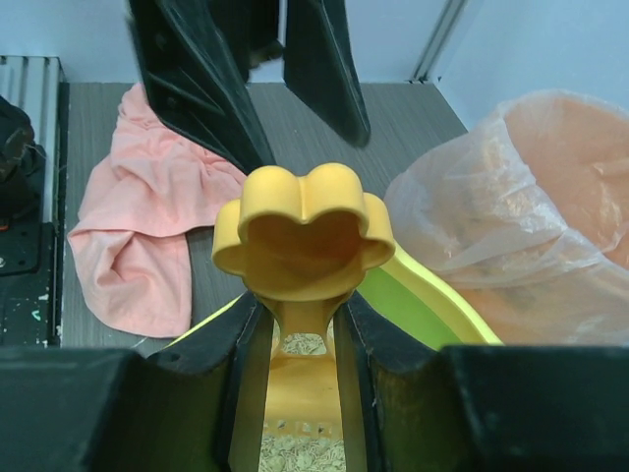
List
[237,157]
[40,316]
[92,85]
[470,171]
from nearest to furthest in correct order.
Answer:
[237,157] < [470,171] < [40,316] < [92,85]

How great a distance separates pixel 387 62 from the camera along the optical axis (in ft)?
2.739

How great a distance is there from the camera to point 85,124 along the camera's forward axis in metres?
0.572

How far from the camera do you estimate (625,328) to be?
31.0 cm

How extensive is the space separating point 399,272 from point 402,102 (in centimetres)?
49.9

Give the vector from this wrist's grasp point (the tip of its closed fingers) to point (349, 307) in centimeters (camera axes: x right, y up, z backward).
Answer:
(1.4, -0.1, 3.9)

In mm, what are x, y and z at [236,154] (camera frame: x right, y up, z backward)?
(-34, 40, -180)

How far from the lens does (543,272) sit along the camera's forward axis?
292mm

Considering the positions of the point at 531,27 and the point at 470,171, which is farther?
the point at 531,27

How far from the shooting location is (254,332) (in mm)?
98

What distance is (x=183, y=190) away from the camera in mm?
491

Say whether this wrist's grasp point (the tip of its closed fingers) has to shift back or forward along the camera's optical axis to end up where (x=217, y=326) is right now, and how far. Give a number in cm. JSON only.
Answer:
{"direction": "back", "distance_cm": 5.5}

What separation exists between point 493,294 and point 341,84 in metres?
0.254

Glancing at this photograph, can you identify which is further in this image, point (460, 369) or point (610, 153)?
point (610, 153)

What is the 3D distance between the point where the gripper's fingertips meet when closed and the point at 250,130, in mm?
69

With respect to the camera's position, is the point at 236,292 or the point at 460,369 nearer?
the point at 460,369

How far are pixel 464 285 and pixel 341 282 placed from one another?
0.959ft

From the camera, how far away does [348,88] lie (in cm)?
18.5

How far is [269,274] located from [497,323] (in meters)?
0.328

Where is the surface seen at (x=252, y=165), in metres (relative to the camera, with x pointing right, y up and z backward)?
(-0.026, 0.033, -0.173)

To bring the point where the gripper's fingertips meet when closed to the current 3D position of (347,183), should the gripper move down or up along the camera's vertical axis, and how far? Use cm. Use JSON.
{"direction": "up", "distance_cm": 2.9}

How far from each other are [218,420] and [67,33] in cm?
75.4

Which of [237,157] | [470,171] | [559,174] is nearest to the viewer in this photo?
[237,157]

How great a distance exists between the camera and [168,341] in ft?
1.382

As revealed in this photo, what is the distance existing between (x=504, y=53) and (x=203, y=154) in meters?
0.564

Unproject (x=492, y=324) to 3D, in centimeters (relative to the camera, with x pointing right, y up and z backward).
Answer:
(17.4, -8.0, -36.4)

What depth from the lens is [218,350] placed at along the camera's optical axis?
0.079m
